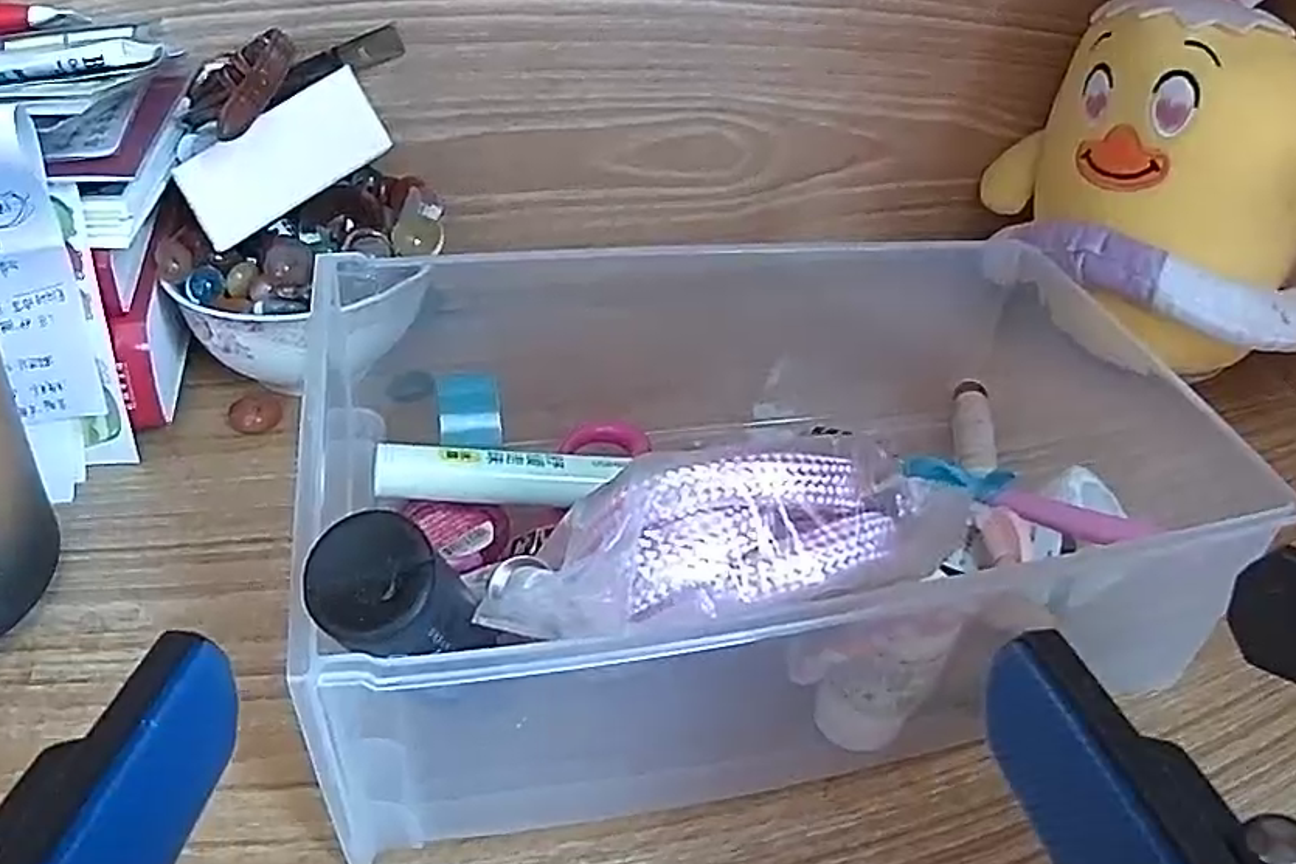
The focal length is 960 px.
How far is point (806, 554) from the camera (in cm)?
17.0
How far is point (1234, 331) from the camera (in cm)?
31.7
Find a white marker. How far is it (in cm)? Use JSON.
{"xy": [489, 472], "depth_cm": 27.4}
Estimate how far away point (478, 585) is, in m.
0.167
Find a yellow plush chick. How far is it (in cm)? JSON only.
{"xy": [1172, 180], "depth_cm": 34.0}
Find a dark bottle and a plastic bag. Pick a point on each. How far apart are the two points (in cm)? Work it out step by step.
Dark bottle: pixel (382, 584), depth ≈ 16.3 cm
Plastic bag: pixel (738, 528), depth ≈ 16.8 cm
Difference in the image plane ≈ 6.4 cm
Depth difference = 16.8 − 16.3 = 0.5 cm
Total distance = √(difference in the image plane² + depth difference²) = √(6.4² + 0.5²) = 6.4 cm
